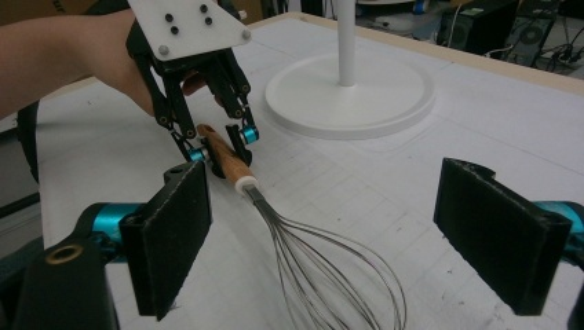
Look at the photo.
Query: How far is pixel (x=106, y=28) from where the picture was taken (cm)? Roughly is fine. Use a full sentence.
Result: From where the picture was taken, pixel (x=106, y=28) is about 23 centimetres away.
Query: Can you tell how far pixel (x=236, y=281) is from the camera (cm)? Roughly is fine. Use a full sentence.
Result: The camera is separated from pixel (x=236, y=281) by 20 centimetres.
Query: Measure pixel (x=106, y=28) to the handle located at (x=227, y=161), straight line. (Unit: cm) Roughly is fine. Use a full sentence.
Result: Measured in 3D, the distance from pixel (x=106, y=28) to the handle located at (x=227, y=161) is 14 centimetres.
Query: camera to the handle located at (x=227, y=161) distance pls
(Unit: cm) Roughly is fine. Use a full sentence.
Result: The handle located at (x=227, y=161) is at a depth of 25 centimetres.
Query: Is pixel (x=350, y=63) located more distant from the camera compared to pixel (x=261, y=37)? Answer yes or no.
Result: No
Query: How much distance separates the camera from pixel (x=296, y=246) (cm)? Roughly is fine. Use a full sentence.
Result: Pixel (x=296, y=246) appears at a camera distance of 22 centimetres.
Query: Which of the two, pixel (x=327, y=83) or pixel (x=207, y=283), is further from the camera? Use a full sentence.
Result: Depth comparison of pixel (x=327, y=83) and pixel (x=207, y=283): the farther is pixel (x=327, y=83).
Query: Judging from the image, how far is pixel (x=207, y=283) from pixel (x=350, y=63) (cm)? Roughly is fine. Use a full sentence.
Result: The segment joining pixel (x=207, y=283) and pixel (x=350, y=63) has a length of 28 centimetres.
